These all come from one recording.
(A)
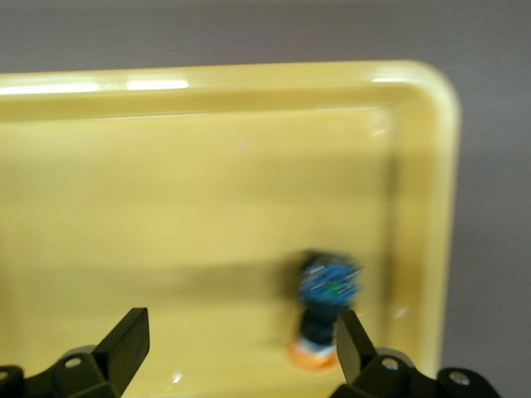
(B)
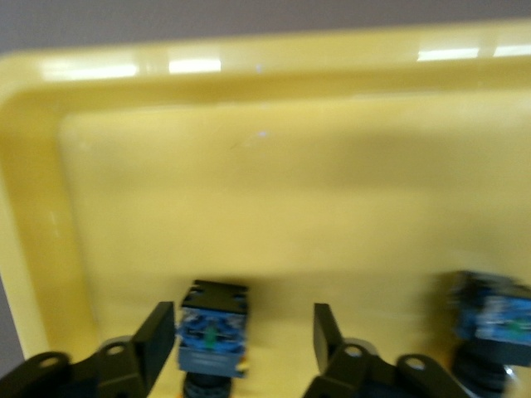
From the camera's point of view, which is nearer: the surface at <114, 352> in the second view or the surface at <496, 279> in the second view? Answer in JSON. {"value": "surface at <114, 352> in the second view"}
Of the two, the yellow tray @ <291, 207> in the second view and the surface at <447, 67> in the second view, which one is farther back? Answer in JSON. {"value": "yellow tray @ <291, 207> in the second view"}
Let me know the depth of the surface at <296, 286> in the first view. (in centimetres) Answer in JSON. {"value_cm": 24.1}
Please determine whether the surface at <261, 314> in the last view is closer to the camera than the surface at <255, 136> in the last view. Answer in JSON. {"value": false}
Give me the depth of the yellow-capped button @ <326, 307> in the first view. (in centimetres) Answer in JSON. {"value_cm": 21.7}
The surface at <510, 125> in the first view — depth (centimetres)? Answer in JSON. {"value_cm": 22.3}
